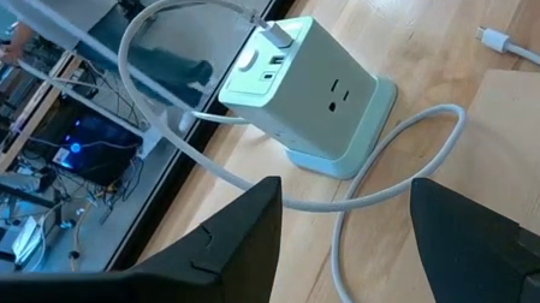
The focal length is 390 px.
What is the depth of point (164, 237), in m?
0.392
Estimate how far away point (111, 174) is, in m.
2.908
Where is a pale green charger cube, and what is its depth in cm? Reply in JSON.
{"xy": [310, 93], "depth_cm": 23.8}
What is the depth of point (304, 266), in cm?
25.7
